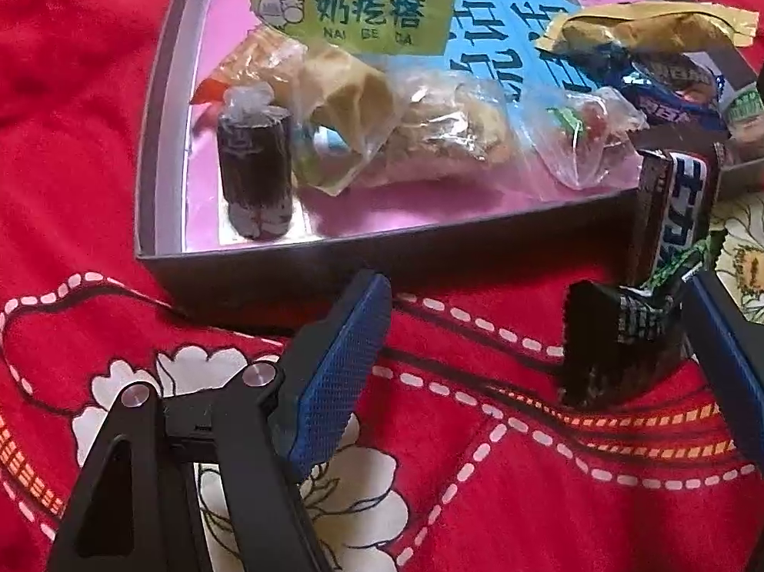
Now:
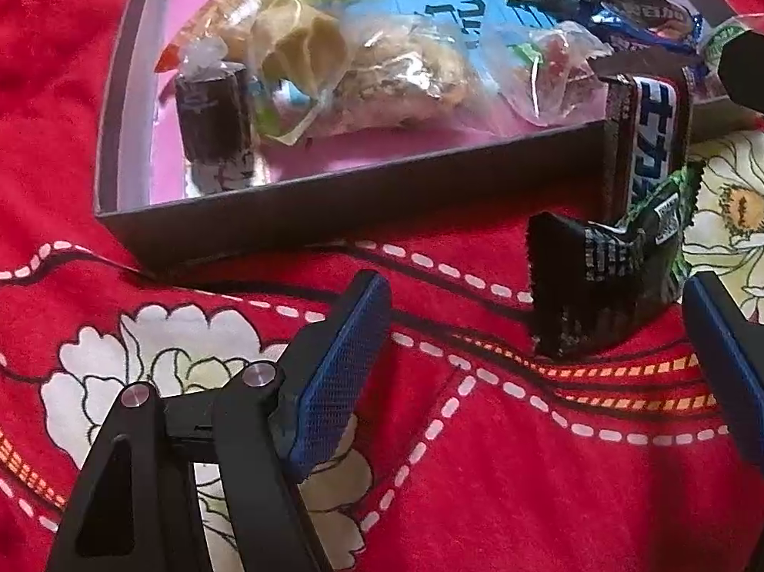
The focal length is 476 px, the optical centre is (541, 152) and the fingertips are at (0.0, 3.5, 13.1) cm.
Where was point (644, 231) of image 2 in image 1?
[672, 298]
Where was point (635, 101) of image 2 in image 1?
[669, 175]
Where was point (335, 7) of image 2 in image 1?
[383, 61]
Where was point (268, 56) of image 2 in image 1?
[317, 108]
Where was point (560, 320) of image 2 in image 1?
[588, 376]
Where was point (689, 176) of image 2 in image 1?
[713, 245]
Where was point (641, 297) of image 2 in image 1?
[662, 356]
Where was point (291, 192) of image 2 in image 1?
[336, 247]
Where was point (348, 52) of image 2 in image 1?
[395, 108]
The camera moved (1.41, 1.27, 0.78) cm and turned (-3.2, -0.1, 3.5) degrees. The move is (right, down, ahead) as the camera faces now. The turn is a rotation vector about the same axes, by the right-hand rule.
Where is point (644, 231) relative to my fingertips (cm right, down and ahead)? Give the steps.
In image 1: (672, 298)
Lens distortion: too large to triangulate
Depth: about 14.2 cm
Right of the camera = (x - centre x) * depth / focal length = (644 - 541) * 14.2 / 476 = 3.1 cm
Down from the camera = (y - centre y) * depth / focal length = (231 - 152) * 14.2 / 476 = 2.4 cm
From the fingertips = (right, down, depth) - fingertips = (3.1, 2.4, 14.2) - (0.0, 3.5, 13.1) = (3.1, -1.1, 1.1) cm
Between the fingers? maybe
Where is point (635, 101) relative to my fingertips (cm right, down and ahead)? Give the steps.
In image 1: (669, 175)
Lens distortion: small
Without the rotation = (669, 175) rotated by (3.2, 0.1, -3.5) degrees = (670, 141)
Disparity in y = 141 - 101 = 40 px
Pixels from centre = 141 - 152 = -11 px
Depth = (focal length * move down - pixels from centre * move ahead) / disparity = (476 * 1.27 - (-11) * 0.78) / 40 = (604.52 - (-8.58)) / 40 = 613.1 / 40 = 15.3 cm
Right of the camera = (x - centre x) * depth / focal length = (635 - 541) * 15.3 / 476 = 3.0 cm
Down from the camera = (y - centre y) * depth / focal length = (101 - 152) * 15.3 / 476 = -1.6 cm
From the fingertips = (right, down, depth) - fingertips = (3.0, -1.6, 15.3) - (0.0, 3.5, 13.1) = (3.0, -5.1, 2.2) cm
Between the fingers? no
